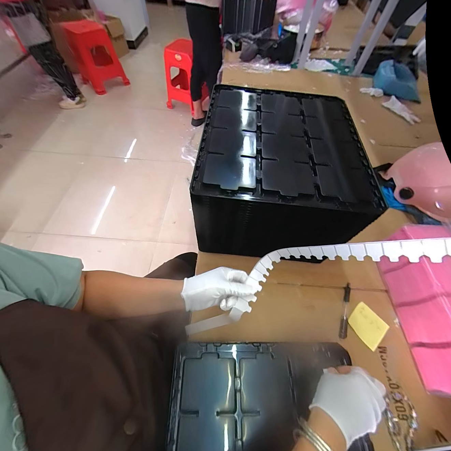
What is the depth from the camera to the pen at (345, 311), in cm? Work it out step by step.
Edges: (347, 282), (342, 339)
Physical size parallel to the image plane ≈ 13.8 cm
Apparent size = √((347 - 342)² + (339 - 282)²) = 57 px
Focal length ≈ 200 px
Depth = focal length · physical size / apparent size = 200 · 13.8 / 57 = 48.4 cm
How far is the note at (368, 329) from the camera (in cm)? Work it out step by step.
Edges: (352, 311), (382, 340)
Physical size parallel to the image plane ≈ 9.8 cm
Apparent size = √((382 - 352)² + (340 - 311)²) = 42 px
Depth = focal length · physical size / apparent size = 200 · 9.8 / 42 = 46.7 cm
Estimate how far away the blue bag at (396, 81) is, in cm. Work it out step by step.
Edges: (372, 81), (416, 81)
Physical size parallel to the image plane ≈ 22.6 cm
Apparent size = 416 - 372 = 44 px
Depth = focal length · physical size / apparent size = 200 · 22.6 / 44 = 102.7 cm
